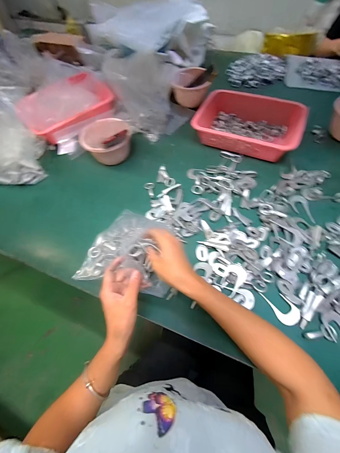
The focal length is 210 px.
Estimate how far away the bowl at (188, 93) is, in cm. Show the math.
Edge pixels: (191, 67), (191, 109)
Physical span ≈ 15.6 cm
Apparent span = 109 - 67 = 42 px
Distance = focal length × physical span / apparent span = 210 × 15.6 / 42 = 78.0 cm
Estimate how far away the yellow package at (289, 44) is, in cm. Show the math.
Edge pixels: (263, 44), (316, 44)
Physical span ≈ 32.9 cm
Apparent span = 316 - 263 = 53 px
Distance = focal length × physical span / apparent span = 210 × 32.9 / 53 = 130.4 cm
